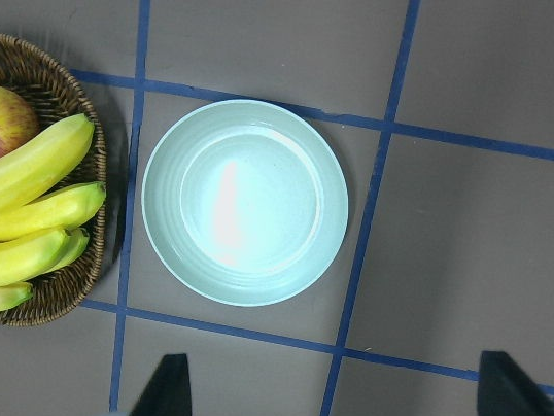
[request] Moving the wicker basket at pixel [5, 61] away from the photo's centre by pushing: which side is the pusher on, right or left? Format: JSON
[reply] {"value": "right"}
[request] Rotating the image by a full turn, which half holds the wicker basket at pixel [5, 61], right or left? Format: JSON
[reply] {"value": "left"}
